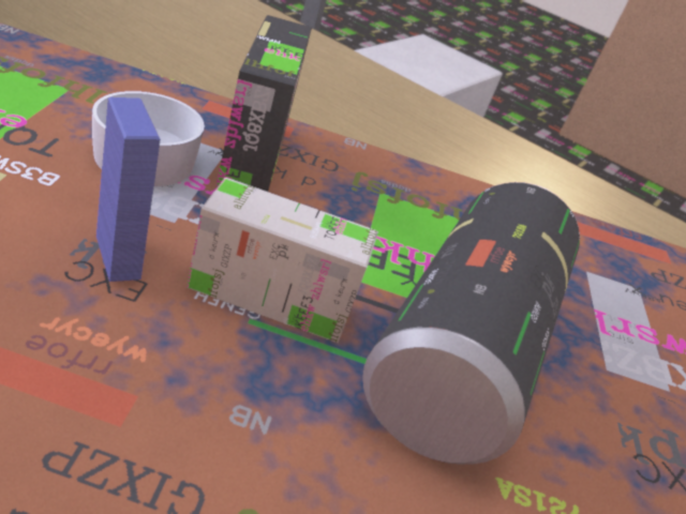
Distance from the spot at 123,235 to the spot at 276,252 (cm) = 5.7
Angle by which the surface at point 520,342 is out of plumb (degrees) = 58
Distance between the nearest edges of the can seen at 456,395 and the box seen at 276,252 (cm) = 1.6
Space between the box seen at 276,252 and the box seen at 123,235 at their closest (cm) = 1.8
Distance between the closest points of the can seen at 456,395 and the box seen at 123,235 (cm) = 9.5
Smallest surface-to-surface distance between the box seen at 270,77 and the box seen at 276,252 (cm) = 5.4
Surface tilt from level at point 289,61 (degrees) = 0
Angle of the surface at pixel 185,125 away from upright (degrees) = 4
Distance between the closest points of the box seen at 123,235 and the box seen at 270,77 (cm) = 6.3
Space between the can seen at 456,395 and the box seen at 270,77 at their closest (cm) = 8.8
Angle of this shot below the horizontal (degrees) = 34
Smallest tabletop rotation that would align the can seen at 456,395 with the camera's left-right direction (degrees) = 66
